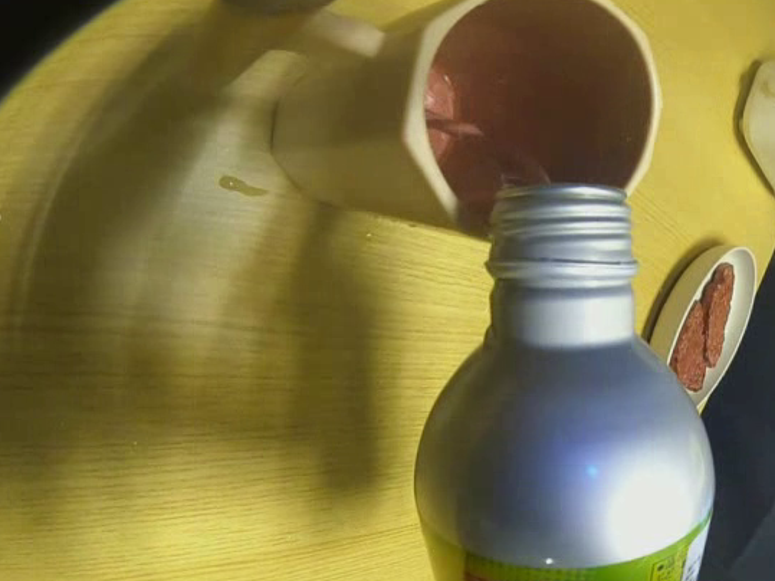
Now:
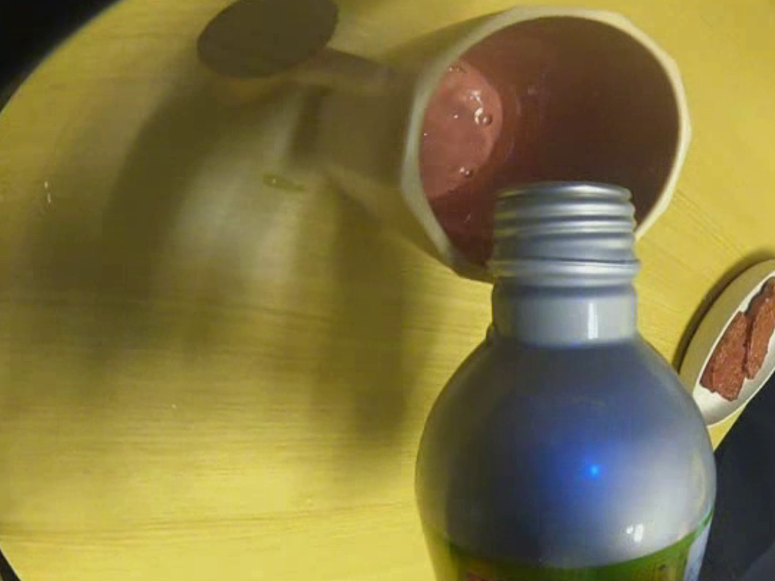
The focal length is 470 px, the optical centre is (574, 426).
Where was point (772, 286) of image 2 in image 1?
[722, 273]
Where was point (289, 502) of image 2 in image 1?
[274, 539]
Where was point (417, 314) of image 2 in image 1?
[386, 322]
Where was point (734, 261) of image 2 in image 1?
[683, 249]
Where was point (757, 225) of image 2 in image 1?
[700, 213]
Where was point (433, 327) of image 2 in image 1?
[404, 335]
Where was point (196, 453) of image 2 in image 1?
[169, 493]
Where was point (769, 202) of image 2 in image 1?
[710, 190]
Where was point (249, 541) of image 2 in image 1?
out of view
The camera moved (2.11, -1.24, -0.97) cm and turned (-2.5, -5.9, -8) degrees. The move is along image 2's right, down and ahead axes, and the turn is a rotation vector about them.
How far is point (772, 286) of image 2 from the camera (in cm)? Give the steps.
Match in image 1: (722, 273)
Lens distortion: too large to triangulate
Estimated depth ≈ 43.4 cm
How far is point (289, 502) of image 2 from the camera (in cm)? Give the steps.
Match in image 1: (274, 539)
Lens distortion: too large to triangulate
Estimated depth ≈ 23.3 cm
